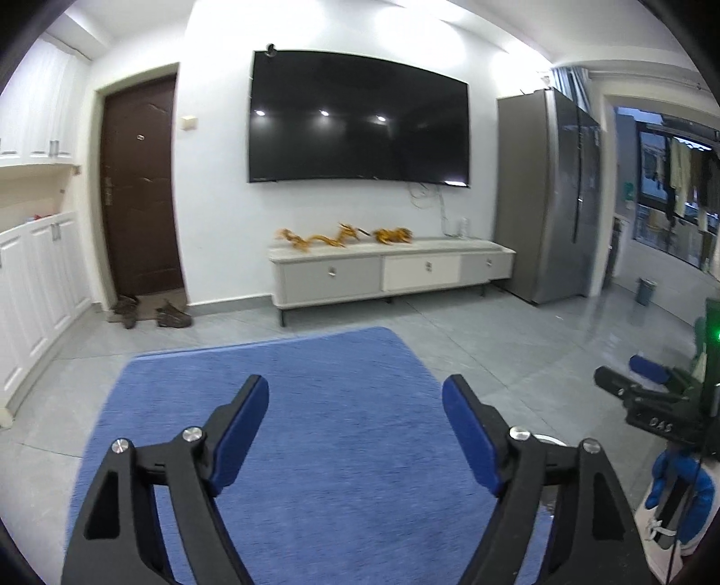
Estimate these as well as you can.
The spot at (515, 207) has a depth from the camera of 188.1 cm.
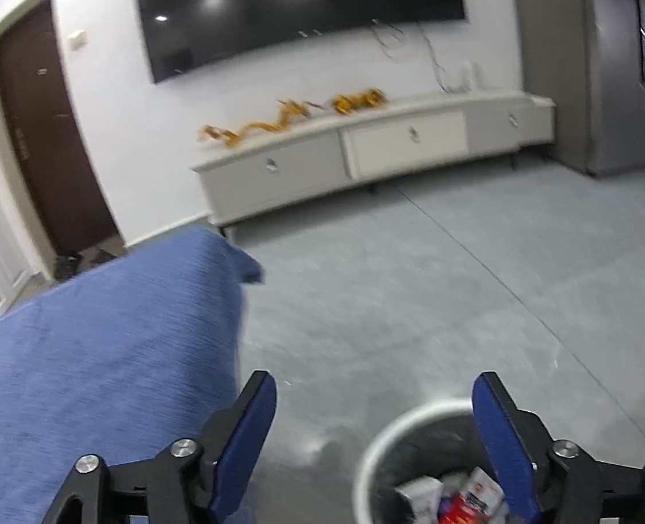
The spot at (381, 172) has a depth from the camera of 157.2 cm.
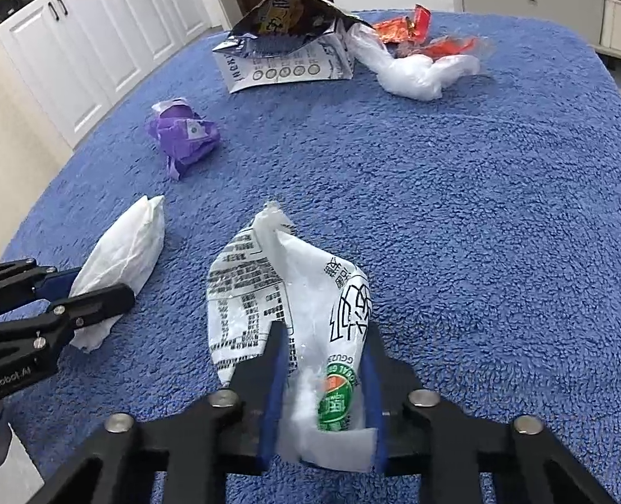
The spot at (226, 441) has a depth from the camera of 6.9 cm.
